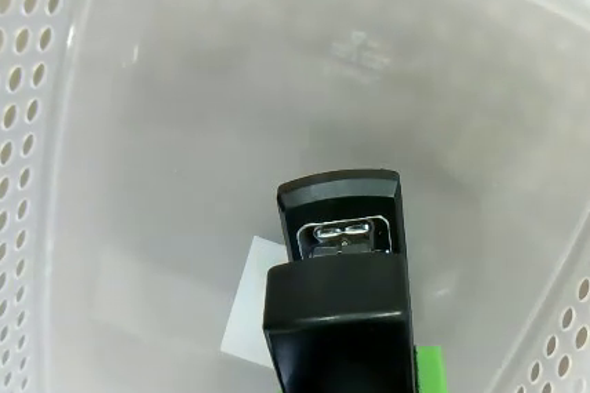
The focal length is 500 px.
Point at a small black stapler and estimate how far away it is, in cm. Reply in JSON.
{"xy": [348, 389], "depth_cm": 9.8}
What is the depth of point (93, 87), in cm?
14.7
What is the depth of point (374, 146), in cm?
15.2
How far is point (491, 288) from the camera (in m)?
0.169
